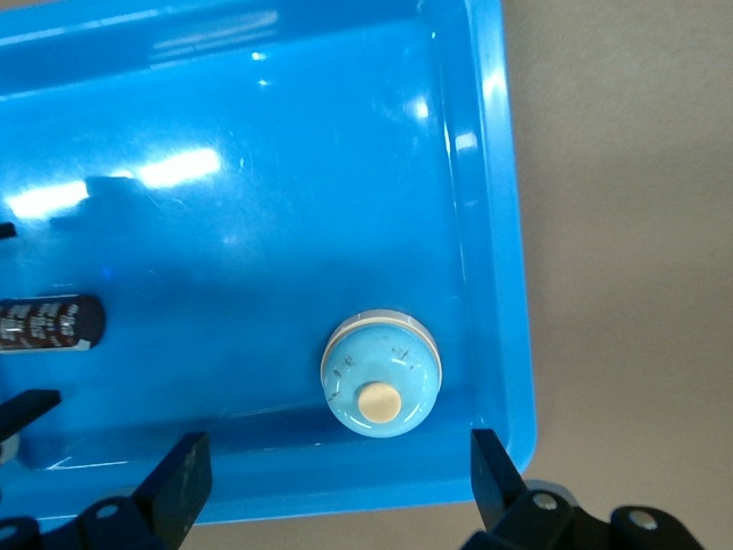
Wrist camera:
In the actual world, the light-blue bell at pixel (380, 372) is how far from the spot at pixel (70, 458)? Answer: 21.1 centimeters
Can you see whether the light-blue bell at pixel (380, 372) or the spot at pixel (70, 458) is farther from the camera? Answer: The spot at pixel (70, 458)
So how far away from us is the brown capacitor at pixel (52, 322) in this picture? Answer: 21.7 centimeters
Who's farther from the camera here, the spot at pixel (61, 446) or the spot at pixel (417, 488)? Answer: The spot at pixel (61, 446)
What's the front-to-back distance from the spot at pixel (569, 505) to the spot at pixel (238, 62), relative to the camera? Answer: 11.2 centimeters
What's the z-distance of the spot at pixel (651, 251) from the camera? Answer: 22.7 centimeters
